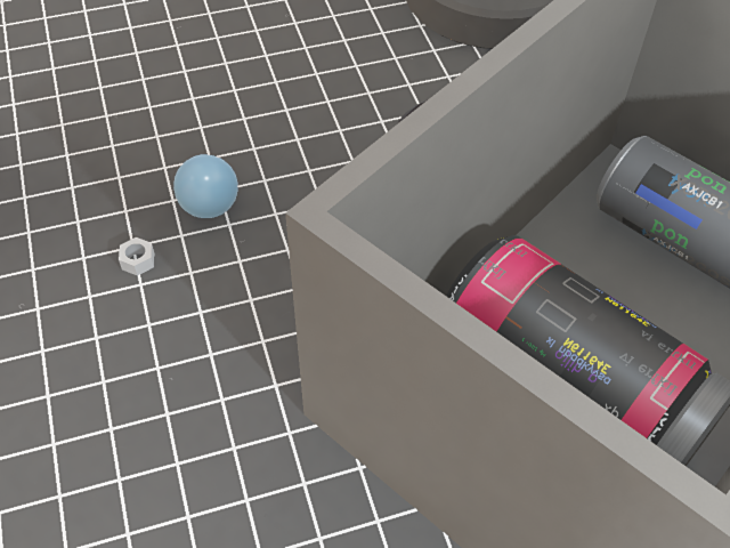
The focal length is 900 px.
the ball at (205, 186) depth (from camera) = 548 millimeters
depth order the jar at (594, 344) vs the nut at (135, 249) - farther = the nut
lens-to-pixel (398, 85) distance = 655 millimeters
measured depth of pixel (280, 365) = 513 millimeters
